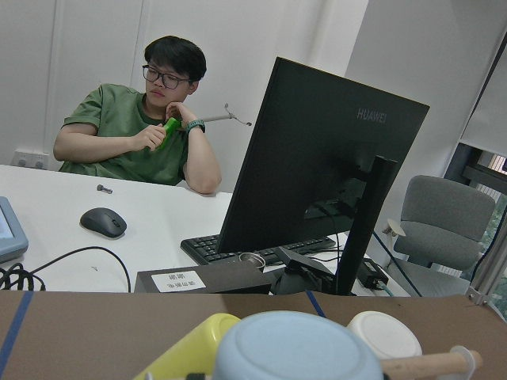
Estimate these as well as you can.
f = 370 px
Input: If someone looked at this image through the back of the sheet, on which side of the light blue cup would they see the mouse, left or right?
A: left
B: right
Output: B
Input: If the photo were mistakenly rotated 180 degrees and then flipped top-to-bottom, which side of centre would the mouse be on, right or left?
A: left
B: right
Output: B
Input: Switching sharp focus from the light blue cup to the mouse, should the focus distance move nearer or farther?
A: farther
B: nearer
Output: A
